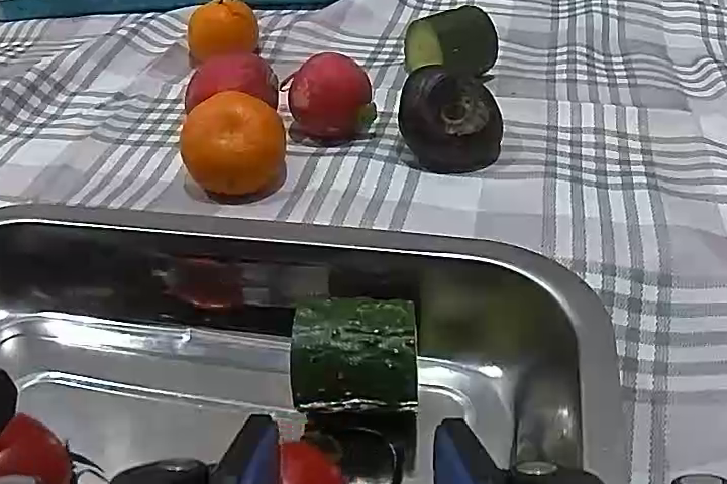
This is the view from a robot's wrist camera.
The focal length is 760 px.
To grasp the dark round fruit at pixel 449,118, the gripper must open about 4.2 centimetres.
